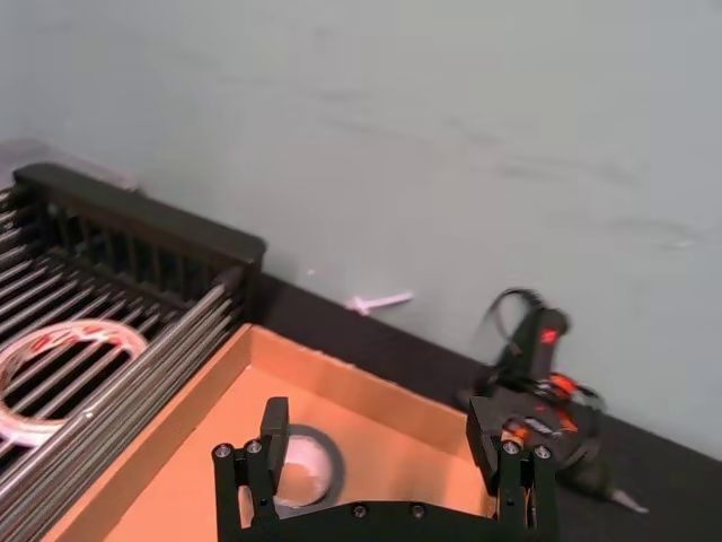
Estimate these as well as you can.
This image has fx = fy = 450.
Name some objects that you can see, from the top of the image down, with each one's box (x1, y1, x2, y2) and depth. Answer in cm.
- black metal dish rack: [0, 164, 265, 541]; 37.5 cm
- white red tape roll: [0, 320, 147, 447]; 24.4 cm
- orange cardboard box: [44, 325, 490, 542]; 30.9 cm
- gray tape roll: [275, 425, 345, 518]; 26.0 cm

